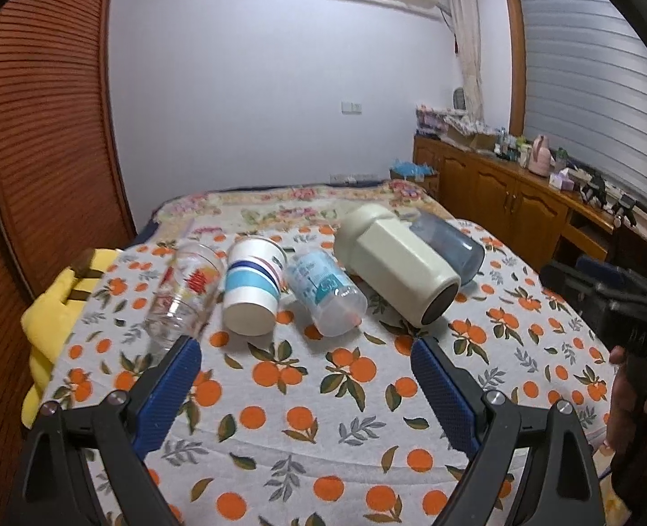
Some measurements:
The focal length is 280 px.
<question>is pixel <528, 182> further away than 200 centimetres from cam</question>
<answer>No</answer>
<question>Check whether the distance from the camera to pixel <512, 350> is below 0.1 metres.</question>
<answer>No</answer>
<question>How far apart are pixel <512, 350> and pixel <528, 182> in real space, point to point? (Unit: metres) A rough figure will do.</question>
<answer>1.39 metres</answer>
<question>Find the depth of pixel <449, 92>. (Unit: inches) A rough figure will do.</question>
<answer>79 inches</answer>
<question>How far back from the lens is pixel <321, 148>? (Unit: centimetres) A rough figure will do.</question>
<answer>211 centimetres</answer>
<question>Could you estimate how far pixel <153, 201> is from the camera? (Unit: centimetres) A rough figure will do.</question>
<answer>197 centimetres</answer>
